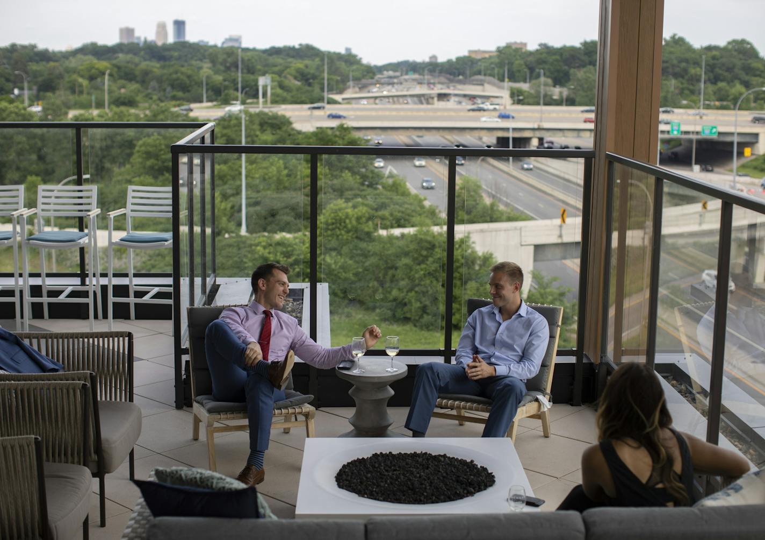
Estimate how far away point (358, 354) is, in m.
4.340
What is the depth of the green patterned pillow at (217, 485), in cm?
232.8
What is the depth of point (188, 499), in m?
2.236
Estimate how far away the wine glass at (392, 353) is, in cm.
442.6
